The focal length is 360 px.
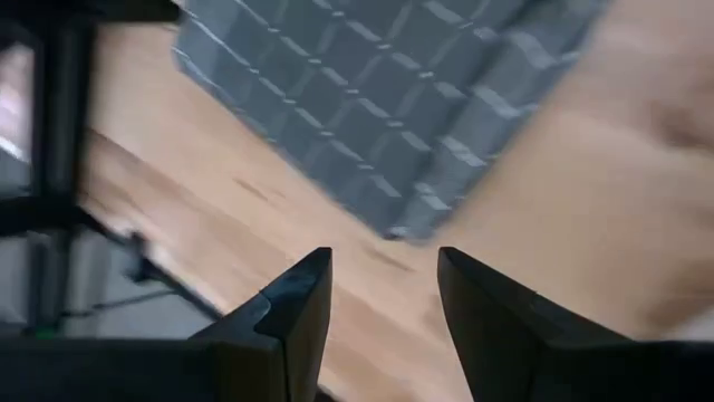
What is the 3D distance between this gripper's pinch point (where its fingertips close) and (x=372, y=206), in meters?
0.114

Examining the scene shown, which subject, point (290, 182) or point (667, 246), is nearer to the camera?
point (667, 246)

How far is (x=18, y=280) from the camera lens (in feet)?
1.461

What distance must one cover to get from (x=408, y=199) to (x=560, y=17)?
12.1cm

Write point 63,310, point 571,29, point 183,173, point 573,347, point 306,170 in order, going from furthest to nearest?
point 63,310 > point 183,173 > point 306,170 > point 571,29 > point 573,347

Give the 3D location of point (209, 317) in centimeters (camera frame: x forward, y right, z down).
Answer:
(35.6, -14.4, 11.5)

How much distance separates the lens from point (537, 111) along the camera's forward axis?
0.203m

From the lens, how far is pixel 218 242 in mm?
331

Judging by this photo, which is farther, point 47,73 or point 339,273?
point 47,73

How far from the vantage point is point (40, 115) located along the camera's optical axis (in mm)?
376

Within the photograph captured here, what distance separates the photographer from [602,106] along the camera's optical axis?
0.190 meters

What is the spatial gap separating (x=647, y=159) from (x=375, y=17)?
16.3 centimetres

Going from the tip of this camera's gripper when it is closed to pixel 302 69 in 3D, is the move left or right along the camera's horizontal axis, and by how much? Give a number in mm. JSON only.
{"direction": "left", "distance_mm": 43}

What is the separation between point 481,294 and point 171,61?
0.330m

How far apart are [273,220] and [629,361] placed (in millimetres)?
273

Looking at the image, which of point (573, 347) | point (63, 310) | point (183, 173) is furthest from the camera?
point (63, 310)

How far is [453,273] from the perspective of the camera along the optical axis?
0.097 meters

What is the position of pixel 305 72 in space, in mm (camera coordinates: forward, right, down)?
(228, -31, -81)

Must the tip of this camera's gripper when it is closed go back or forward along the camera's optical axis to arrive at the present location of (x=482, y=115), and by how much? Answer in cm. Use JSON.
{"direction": "forward", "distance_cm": 8.1}

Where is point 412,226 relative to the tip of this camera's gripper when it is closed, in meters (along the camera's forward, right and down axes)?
(0.106, 0.024, -0.004)

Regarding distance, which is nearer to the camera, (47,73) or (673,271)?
(673,271)

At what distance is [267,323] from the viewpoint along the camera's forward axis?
2.39 inches

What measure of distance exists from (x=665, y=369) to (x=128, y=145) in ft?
1.361

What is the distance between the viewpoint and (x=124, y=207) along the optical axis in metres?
0.378

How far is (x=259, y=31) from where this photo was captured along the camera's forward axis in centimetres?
23.5

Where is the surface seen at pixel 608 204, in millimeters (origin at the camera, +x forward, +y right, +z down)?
(197, 139, 2)

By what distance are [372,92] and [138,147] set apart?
0.261 meters
